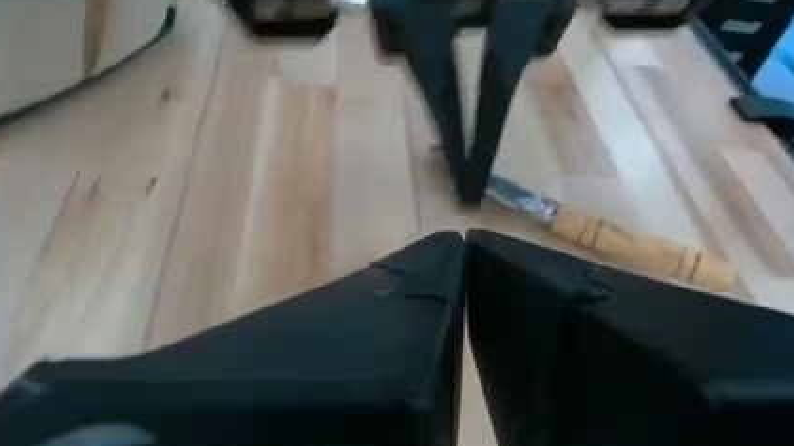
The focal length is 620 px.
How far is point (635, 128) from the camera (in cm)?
42.5
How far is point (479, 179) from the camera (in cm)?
21.9
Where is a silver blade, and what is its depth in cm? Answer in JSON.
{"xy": [508, 194], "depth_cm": 34.2}
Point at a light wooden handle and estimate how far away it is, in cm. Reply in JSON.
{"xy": [663, 259], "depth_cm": 30.8}
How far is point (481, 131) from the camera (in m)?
0.22
